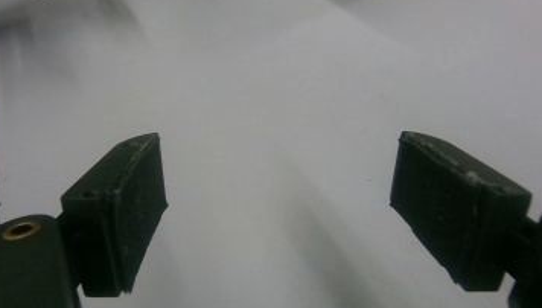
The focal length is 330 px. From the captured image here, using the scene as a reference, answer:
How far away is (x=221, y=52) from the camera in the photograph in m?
0.25

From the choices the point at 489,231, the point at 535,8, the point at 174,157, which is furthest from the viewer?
the point at 535,8

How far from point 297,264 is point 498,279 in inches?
3.30

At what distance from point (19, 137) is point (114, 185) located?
0.22 meters

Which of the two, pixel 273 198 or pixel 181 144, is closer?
pixel 273 198

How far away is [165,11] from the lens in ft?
1.00

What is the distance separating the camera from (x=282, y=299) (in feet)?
0.46

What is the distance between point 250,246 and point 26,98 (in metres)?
0.24

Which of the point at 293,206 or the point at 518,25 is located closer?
the point at 293,206

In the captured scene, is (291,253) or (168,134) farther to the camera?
(168,134)

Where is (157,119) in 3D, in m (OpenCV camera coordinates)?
(-0.077, -0.023, 0.221)

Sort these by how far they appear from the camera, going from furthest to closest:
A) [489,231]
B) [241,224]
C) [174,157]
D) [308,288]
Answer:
[174,157], [241,224], [308,288], [489,231]

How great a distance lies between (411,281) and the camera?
0.446 feet

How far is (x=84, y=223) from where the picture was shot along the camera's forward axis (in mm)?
67

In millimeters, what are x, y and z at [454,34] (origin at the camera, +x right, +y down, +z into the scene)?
(119, -78, 222)

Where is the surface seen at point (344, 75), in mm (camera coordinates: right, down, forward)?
(47, -50, 216)

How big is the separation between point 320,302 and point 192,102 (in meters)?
0.15

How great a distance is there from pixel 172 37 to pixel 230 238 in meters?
0.19

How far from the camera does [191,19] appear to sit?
28.9 centimetres

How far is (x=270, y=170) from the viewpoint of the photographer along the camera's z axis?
18.1cm

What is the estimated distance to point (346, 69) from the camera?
0.22 meters

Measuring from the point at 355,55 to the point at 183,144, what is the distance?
5.02 inches

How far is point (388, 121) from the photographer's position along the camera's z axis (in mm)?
188
